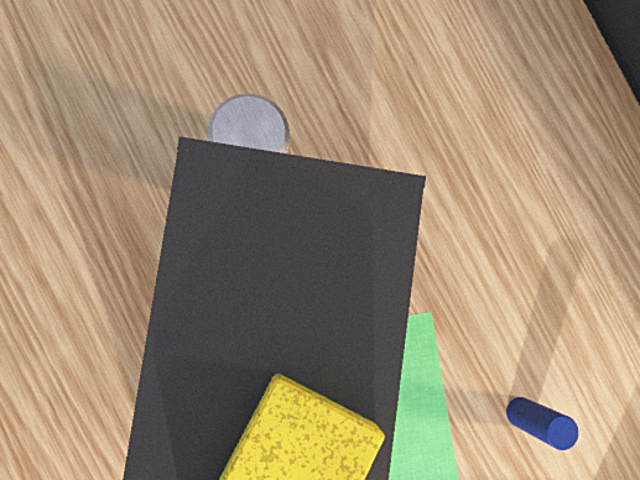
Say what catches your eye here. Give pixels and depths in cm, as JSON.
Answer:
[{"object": "cylinder", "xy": [542, 423], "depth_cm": 49.9}]

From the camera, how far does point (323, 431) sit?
0.316 metres

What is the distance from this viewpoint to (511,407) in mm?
563

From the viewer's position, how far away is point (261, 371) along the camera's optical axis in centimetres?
34.4

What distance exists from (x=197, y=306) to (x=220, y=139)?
0.520 ft

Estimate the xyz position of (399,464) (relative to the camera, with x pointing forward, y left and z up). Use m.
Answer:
(0.558, -0.079, -0.225)

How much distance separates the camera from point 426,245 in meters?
0.580

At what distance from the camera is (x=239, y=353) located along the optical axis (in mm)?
343

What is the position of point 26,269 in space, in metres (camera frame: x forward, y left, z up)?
(0.540, 0.282, -0.028)

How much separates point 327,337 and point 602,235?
39.7cm

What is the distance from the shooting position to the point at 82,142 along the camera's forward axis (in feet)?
1.821

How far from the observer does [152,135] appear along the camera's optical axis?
0.562 m

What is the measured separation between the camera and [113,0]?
0.570 metres
